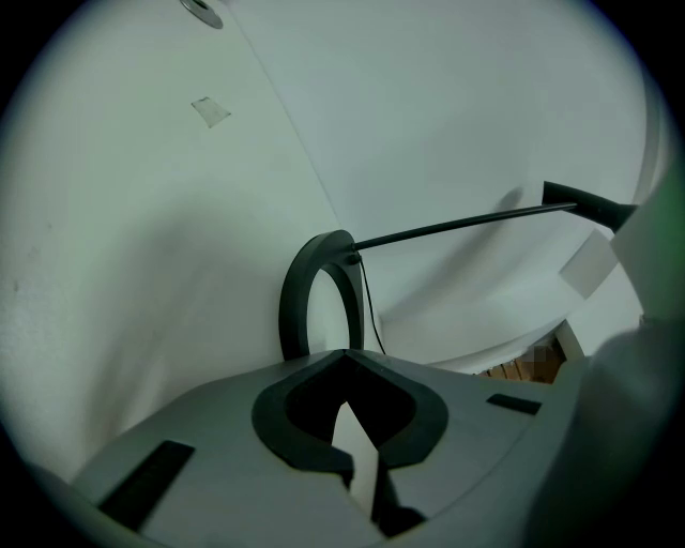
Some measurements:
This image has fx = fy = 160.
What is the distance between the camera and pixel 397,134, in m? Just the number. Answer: 0.167
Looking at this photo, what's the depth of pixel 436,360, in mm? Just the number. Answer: 329
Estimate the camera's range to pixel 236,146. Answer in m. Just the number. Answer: 0.072
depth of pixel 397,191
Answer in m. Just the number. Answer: 0.222
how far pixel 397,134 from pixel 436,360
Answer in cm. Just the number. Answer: 45.7
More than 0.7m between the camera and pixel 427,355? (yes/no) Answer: No
